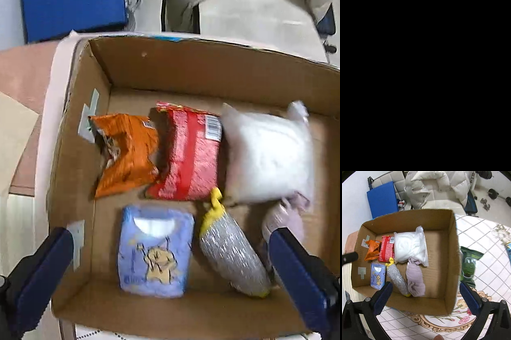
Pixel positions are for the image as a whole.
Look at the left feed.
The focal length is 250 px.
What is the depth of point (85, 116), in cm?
22.9
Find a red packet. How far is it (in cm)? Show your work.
Pixel: (193, 154)
Edges: (181, 200), (188, 107)
Span in the image = sqrt((188 - 181)^2 + (200 - 107)^2) = 93 px
Actual span: about 10.2 cm
Depth = focal length * actual span / span in the image = 250 * 10.2 / 93 = 27.4 cm
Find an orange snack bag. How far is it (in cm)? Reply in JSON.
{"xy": [127, 158], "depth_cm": 22.7}
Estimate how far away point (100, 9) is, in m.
0.57
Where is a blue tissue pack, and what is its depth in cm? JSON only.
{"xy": [155, 252], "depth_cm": 24.6}
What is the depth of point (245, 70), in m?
0.23
